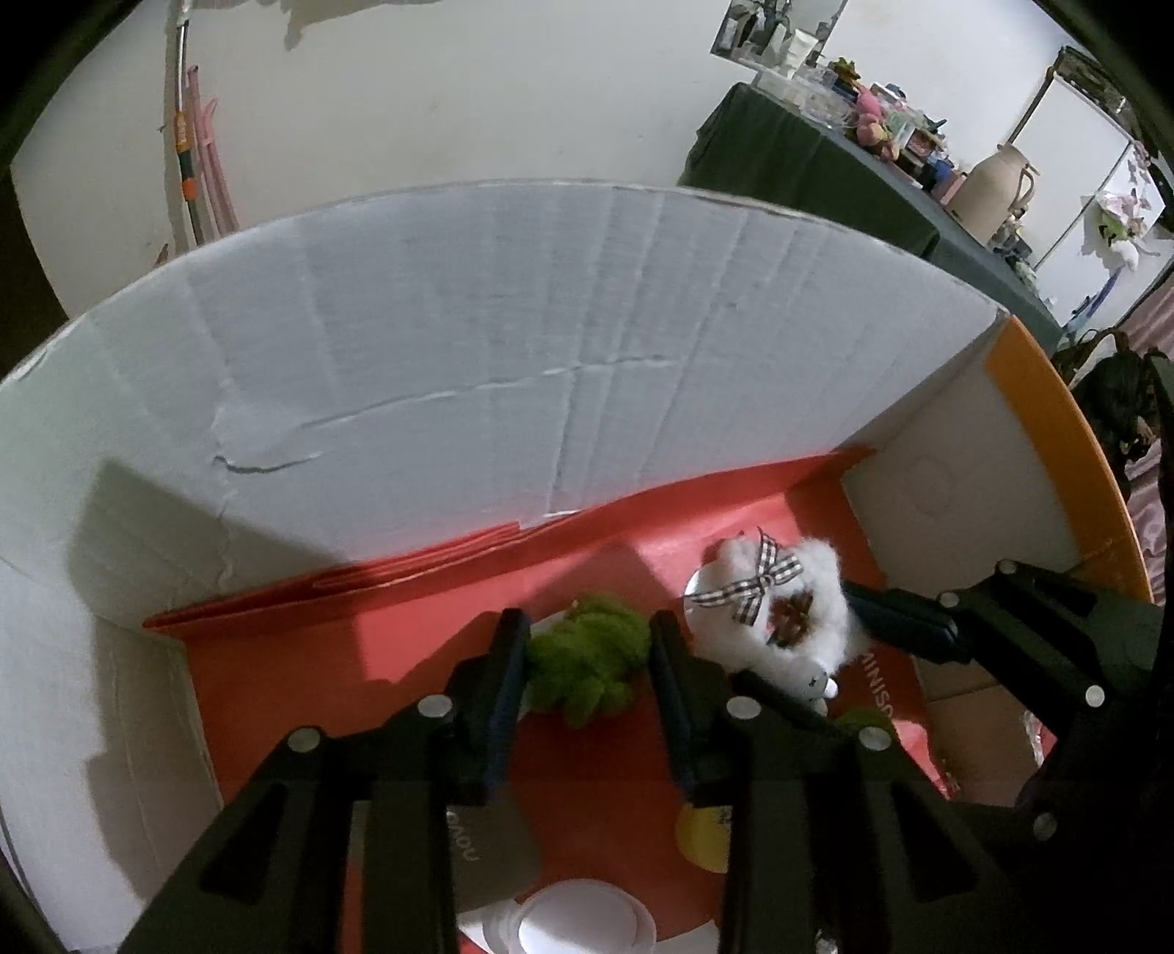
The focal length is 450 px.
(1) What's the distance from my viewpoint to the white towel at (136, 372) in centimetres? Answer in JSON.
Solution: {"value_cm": null}
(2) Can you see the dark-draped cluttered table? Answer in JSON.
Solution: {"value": true}
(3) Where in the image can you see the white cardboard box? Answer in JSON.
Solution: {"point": [513, 352]}
